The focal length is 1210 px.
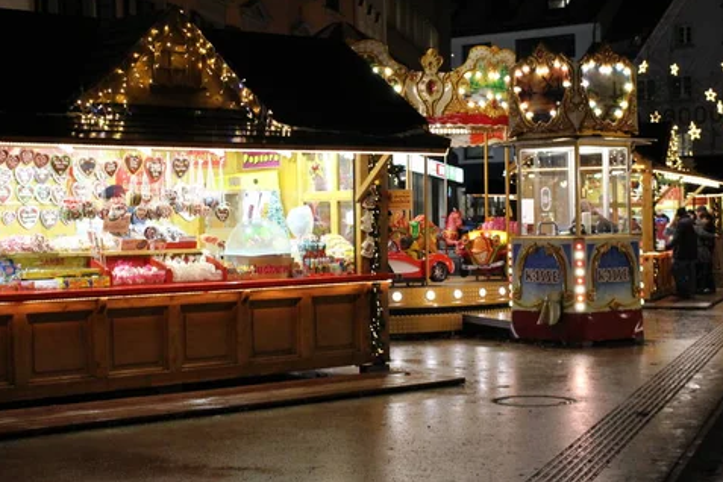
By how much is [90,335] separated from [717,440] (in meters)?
5.97

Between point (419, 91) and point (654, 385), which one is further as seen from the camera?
point (419, 91)

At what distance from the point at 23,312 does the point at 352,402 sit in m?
3.29

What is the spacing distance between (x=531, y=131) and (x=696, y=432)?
8.14 meters

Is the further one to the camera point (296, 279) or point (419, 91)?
point (419, 91)

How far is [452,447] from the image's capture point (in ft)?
31.5

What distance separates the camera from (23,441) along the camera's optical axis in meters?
10.2

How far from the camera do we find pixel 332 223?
1522cm

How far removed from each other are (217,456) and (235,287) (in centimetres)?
368

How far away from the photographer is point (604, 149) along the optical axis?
1777 centimetres

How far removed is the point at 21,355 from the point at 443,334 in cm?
881

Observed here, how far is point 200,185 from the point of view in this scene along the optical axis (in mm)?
14215

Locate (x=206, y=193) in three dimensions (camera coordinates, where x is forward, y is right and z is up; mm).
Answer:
(14270, -1812, 560)

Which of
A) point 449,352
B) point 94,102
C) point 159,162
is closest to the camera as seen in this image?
point 94,102

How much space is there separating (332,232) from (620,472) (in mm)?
7159

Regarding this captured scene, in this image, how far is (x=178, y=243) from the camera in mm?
13801

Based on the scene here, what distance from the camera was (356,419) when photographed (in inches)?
437

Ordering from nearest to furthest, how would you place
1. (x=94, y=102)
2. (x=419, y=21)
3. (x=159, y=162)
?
(x=94, y=102) < (x=159, y=162) < (x=419, y=21)

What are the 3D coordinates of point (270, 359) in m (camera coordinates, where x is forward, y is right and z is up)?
(13.23, -0.99, -1.29)

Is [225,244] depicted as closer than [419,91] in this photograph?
Yes

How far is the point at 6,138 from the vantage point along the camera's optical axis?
10.9 metres

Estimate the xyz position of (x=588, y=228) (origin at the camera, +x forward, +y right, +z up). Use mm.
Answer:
(17494, 3288, 186)

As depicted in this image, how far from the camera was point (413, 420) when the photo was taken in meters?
11.0
